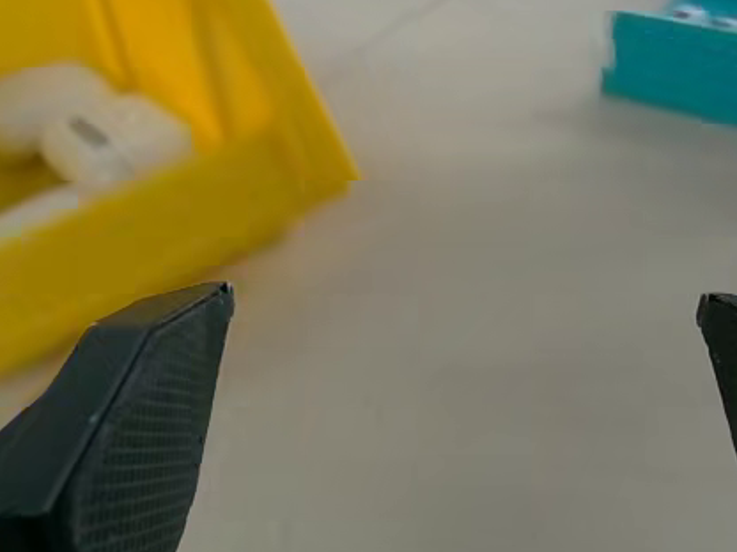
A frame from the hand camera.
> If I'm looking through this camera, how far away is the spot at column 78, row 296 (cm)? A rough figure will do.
18 centimeters
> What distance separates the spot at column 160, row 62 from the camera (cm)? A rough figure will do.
26 centimeters
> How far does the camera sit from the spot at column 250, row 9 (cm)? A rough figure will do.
20 centimeters
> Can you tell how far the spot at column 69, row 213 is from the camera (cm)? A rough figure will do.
18 centimeters
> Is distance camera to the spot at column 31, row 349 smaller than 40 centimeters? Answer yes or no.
yes
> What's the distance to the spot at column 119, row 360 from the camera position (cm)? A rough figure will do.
7 centimeters
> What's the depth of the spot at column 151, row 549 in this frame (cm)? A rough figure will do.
7 centimeters
